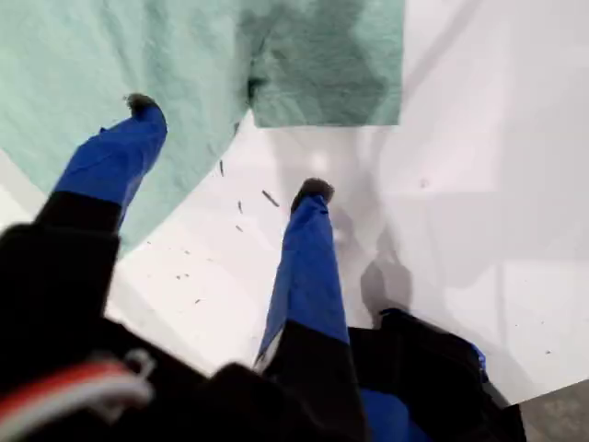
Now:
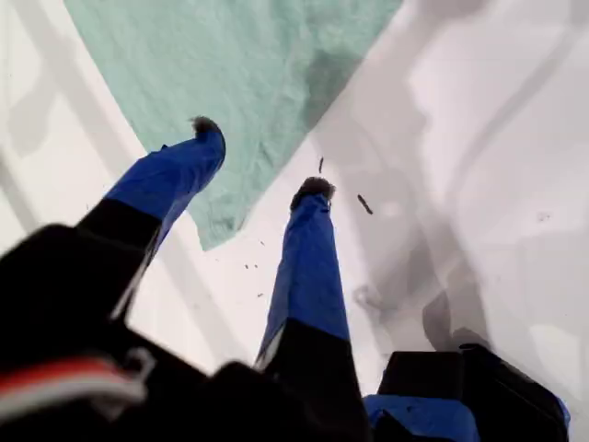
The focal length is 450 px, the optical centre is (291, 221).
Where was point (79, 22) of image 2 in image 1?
out of view
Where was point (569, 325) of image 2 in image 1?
[464, 276]
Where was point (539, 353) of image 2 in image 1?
[446, 305]
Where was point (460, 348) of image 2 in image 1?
[381, 313]
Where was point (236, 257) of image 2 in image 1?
[164, 270]
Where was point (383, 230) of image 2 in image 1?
hidden
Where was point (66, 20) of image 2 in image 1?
out of view
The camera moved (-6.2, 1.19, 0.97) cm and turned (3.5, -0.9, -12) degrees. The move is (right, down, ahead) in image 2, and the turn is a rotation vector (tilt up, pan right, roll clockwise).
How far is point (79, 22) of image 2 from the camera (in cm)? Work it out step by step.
In image 1: out of view, so can't triangulate
Depth ≈ 35.6 cm
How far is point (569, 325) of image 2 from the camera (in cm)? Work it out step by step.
In image 1: (464, 276)
Lens distortion: small
Without the rotation = (464, 276) rotated by (-3.5, 0.9, 12) degrees = (456, 341)
Shift in x = 456 - 569 = -113 px
Pixels from centre = 456 - 291 = 165 px
Depth = (focal length · move right - pixels from centre · move ahead) / shift = (450 · (-6.2) - 165 · 0.97) / (-113) = (-2790 - 160.05) / (-113) = -2950.05 / (-113) = 26.1 cm
